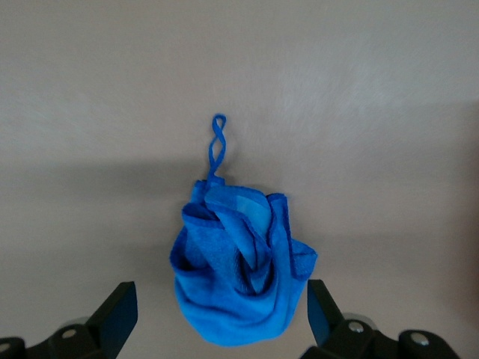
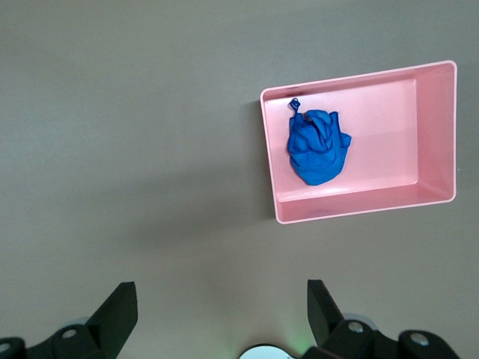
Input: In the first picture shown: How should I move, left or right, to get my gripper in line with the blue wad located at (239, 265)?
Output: right
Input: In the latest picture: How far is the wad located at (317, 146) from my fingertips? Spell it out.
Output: four hundred forty-three millimetres
